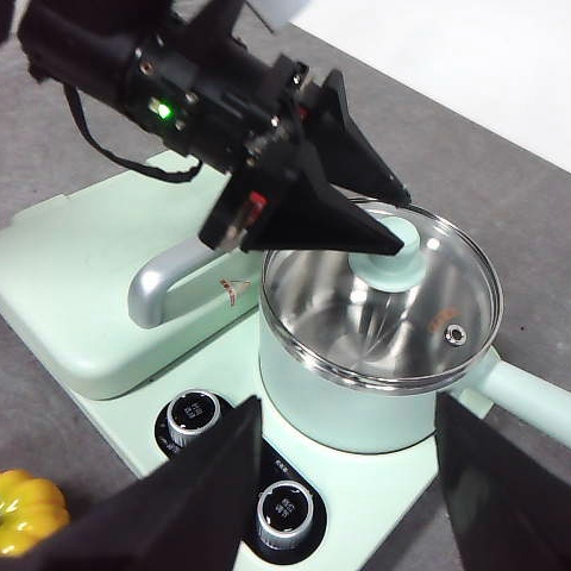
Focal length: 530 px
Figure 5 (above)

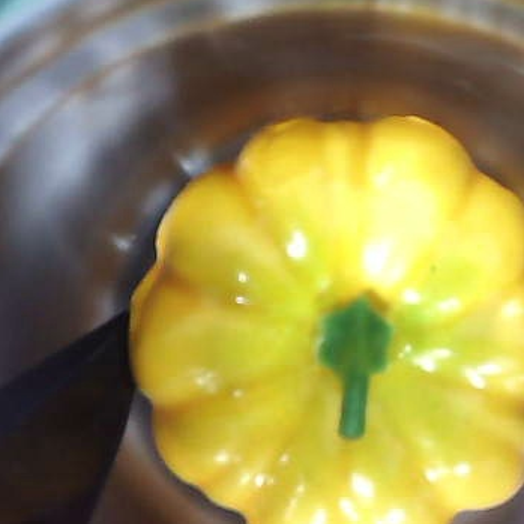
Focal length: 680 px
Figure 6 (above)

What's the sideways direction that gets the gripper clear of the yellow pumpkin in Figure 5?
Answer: right
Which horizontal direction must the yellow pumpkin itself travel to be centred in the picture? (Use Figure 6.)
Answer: left
